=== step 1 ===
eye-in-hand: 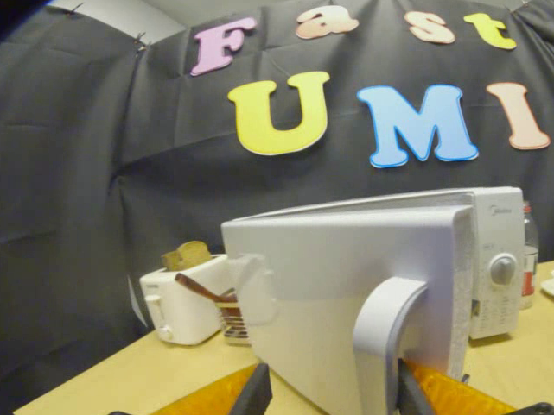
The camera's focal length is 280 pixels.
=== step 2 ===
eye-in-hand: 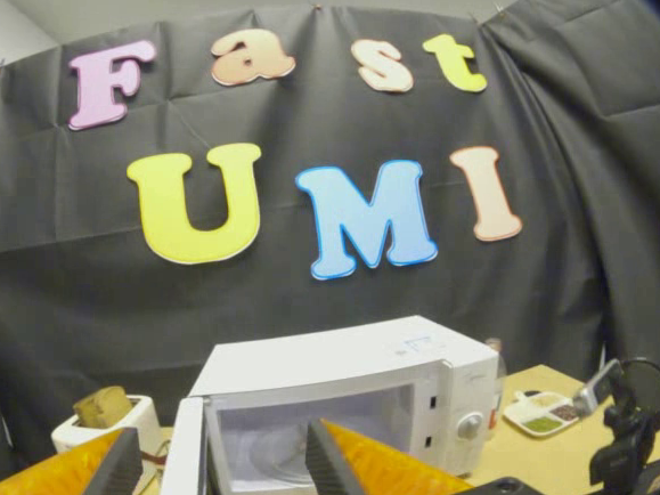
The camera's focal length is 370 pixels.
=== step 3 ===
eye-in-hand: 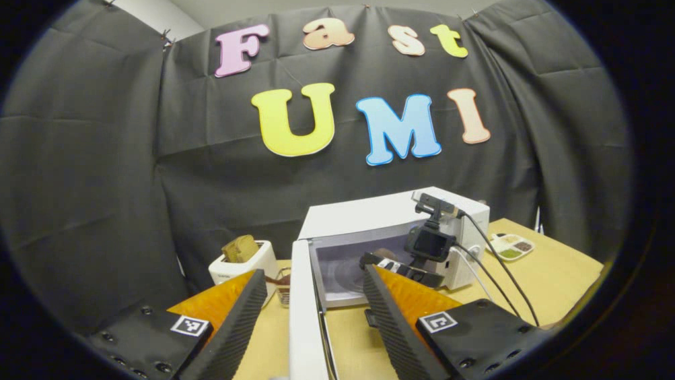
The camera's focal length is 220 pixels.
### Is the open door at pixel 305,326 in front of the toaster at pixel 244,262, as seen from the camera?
yes

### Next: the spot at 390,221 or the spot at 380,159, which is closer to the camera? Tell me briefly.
It's the spot at 390,221.

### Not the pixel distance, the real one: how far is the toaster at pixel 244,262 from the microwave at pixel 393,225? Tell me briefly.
Estimated: 39.9 cm.

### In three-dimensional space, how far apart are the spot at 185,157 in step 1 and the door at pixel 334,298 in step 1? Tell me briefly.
I'd say 86.1 cm.

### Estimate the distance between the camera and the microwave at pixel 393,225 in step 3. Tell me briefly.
43.5 cm or so.

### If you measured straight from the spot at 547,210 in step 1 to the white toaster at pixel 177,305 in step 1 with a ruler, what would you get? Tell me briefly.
Estimated: 110.2 cm.

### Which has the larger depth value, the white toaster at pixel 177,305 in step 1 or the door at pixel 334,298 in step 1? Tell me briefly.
The white toaster.

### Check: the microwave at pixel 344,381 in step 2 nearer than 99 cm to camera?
yes

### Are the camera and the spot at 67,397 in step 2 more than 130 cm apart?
no

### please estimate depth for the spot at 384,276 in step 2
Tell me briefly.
95.2 cm or so.

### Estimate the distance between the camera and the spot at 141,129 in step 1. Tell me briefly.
Looks like 95.4 cm.

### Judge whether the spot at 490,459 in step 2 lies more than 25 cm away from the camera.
yes

